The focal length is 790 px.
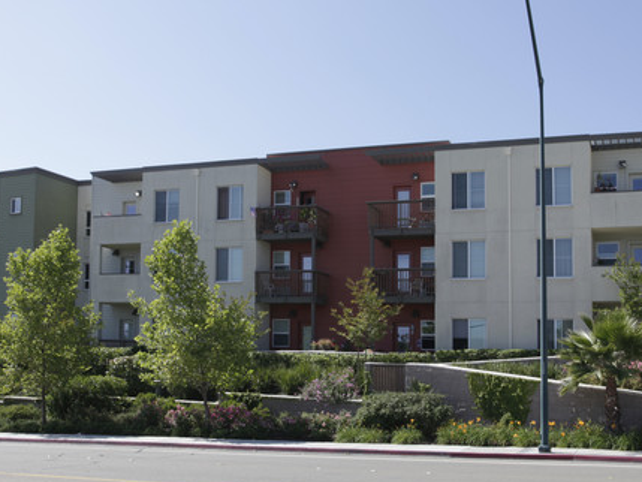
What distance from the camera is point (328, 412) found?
22760mm

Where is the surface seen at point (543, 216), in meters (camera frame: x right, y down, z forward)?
(5.04, -0.56, 17.95)

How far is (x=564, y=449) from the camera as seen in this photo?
1723cm

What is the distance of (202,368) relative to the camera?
70.1 feet

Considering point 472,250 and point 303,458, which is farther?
point 472,250

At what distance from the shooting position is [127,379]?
2784cm

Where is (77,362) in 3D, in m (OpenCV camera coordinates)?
(-7.51, 3.75, 24.07)

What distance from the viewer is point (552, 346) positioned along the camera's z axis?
90.7ft

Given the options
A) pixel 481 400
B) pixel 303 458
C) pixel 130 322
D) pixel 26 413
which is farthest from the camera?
pixel 130 322

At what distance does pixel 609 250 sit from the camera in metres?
29.4

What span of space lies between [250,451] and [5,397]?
1277cm

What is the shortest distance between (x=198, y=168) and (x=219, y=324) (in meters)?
14.6

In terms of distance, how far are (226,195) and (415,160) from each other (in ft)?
27.3

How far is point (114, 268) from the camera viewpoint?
37596 mm

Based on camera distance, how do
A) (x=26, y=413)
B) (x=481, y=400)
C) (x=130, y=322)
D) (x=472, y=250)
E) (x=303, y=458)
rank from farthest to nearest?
(x=130, y=322), (x=472, y=250), (x=26, y=413), (x=481, y=400), (x=303, y=458)

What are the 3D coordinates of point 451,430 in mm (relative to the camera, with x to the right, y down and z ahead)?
(3089, 4496, 18788)

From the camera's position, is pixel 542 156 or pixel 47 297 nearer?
pixel 542 156

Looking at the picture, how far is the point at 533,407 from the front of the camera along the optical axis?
793 inches

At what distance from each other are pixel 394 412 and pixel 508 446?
3035 millimetres

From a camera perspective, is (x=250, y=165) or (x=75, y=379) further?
(x=250, y=165)

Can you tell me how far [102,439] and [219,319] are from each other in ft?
14.8

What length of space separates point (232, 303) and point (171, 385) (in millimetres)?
2828

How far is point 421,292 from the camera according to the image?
99.7 feet
